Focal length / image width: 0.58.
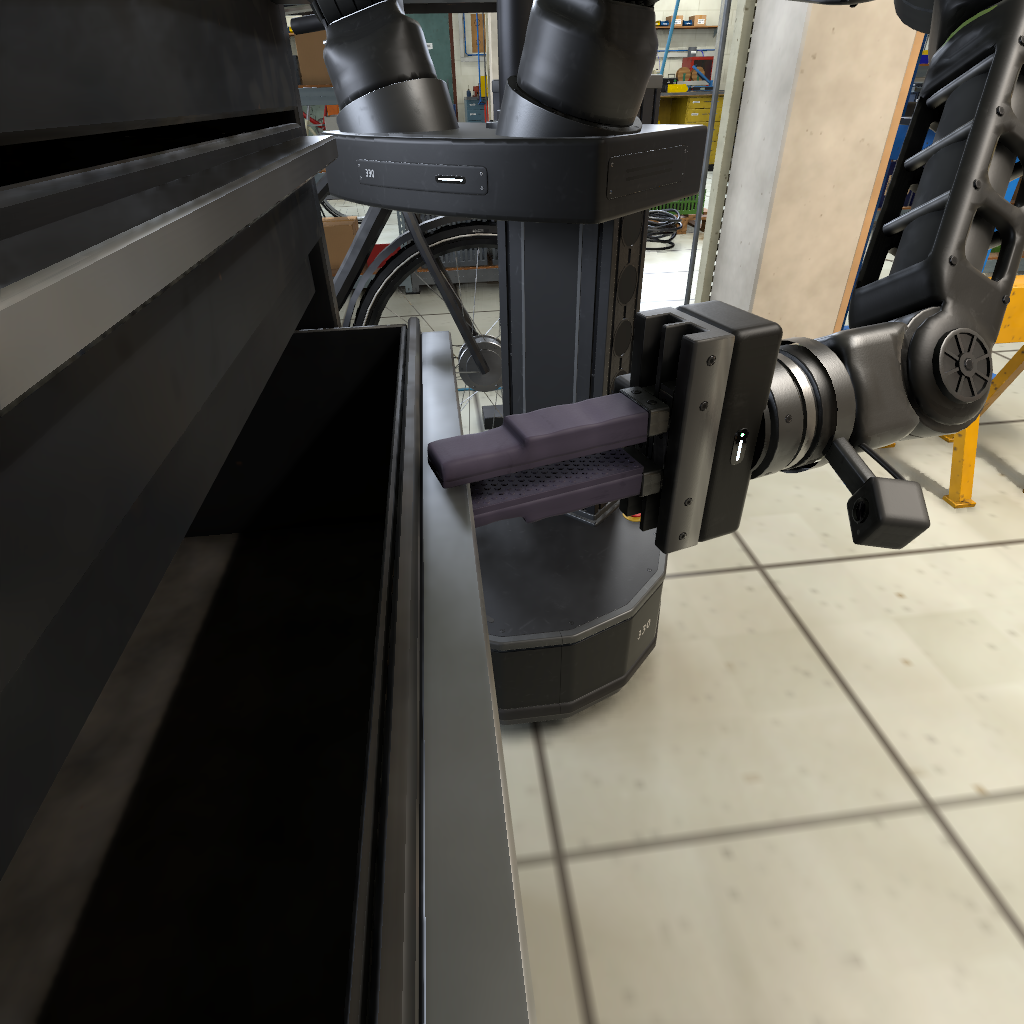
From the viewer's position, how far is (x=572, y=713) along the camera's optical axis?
1.084 metres

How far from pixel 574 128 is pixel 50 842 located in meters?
0.710

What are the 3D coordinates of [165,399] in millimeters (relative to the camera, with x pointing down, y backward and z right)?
(-29, -158, -89)

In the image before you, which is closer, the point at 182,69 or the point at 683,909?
the point at 182,69

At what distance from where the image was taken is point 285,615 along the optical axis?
1.400 ft

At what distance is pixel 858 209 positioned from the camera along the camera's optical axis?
1737 millimetres

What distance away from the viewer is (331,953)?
0.258 meters

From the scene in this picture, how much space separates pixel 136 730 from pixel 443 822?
0.977ft

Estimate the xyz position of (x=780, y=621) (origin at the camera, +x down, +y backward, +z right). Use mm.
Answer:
(235, -1316, 577)

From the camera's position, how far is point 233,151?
0.758ft

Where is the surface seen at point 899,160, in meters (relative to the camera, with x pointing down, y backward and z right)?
(-0.218, -0.380, 0.241)

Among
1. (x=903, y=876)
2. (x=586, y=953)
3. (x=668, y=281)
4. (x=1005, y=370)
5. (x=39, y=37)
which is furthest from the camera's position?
(x=668, y=281)

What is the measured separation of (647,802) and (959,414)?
0.851 meters

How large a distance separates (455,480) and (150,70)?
0.512 feet

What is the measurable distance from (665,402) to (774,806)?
37.04 inches

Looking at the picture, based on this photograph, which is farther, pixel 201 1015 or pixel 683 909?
pixel 683 909

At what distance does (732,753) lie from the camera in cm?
105.9

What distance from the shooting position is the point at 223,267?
0.686 feet

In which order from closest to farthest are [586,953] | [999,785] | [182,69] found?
1. [182,69]
2. [586,953]
3. [999,785]

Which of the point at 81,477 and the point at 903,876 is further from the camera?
the point at 903,876

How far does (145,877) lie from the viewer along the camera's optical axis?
0.285 meters

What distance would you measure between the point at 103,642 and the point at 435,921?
0.314ft

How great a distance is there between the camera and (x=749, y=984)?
0.786m
